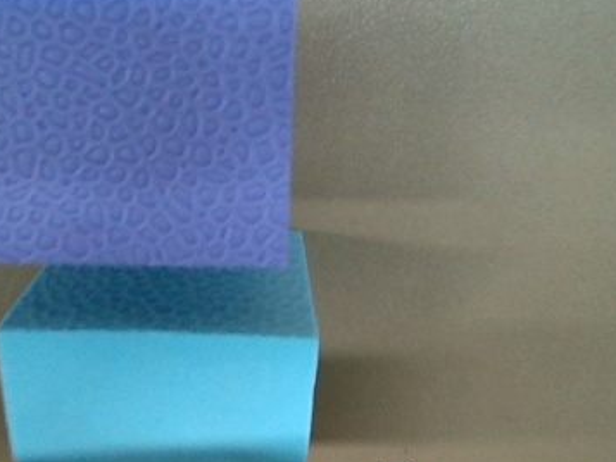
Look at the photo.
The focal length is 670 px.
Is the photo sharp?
No, the image is somewhat soft and grainy.
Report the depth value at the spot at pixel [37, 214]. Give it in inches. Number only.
4.0
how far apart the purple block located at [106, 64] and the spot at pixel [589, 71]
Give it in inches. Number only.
4.7
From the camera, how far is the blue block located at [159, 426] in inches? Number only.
4.9
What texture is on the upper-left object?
Raised, irregular pebble-like cells
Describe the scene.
A purple-blue textured object fills the upper left, partly covering the top of a bright blue block below it. The rest of the view is a plain grey-beige surface with soft shadows.
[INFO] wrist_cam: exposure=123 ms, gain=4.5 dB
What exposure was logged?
The logged exposure was 123 ms.
